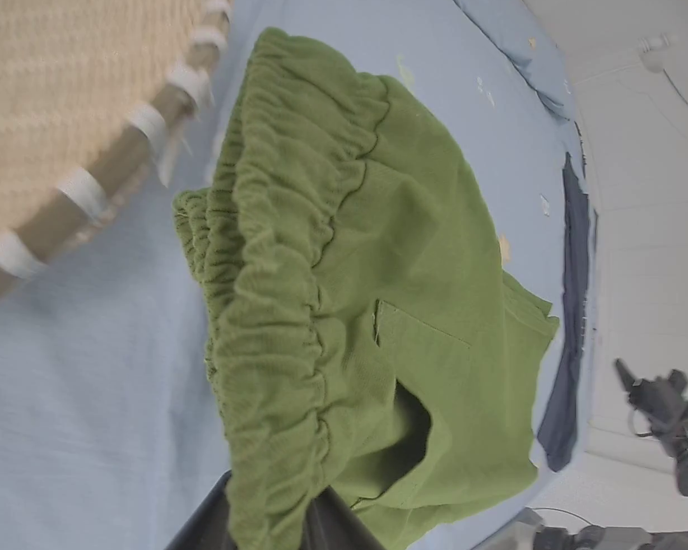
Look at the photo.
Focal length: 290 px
real distance the surface at column 112, row 378 to the surface at column 520, row 389 = 0.454 m
the surface at column 112, row 378 depth estimate = 0.109 m
d(the surface at column 499, row 164, the surface at column 142, row 503) = 0.515 m
the surface at column 499, row 164 depth estimate = 0.387 m
depth reading for the surface at column 142, row 503 = 0.105 m
the surface at column 68, row 213 observed depth = 0.057 m
distance the surface at column 68, row 213 to the surface at column 26, row 256 = 0.017 m
the surface at column 145, row 296 z-depth = 0.124 m
